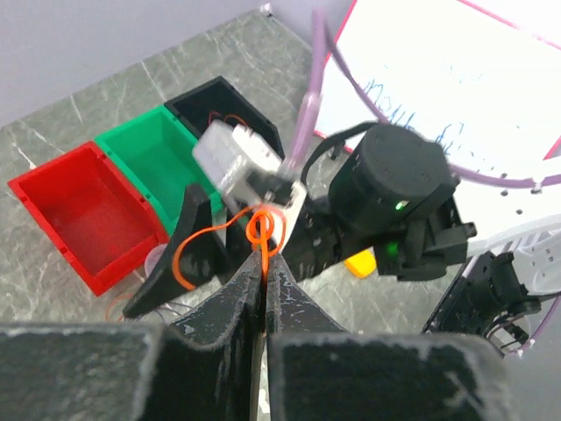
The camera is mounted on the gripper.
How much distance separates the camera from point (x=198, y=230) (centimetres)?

26.9 centimetres

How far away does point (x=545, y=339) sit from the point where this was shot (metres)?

0.637 metres

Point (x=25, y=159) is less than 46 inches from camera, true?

yes

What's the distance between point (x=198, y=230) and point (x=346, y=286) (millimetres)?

393 millimetres

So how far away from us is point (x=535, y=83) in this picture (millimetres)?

612 millimetres

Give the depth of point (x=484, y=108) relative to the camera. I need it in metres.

0.640 metres

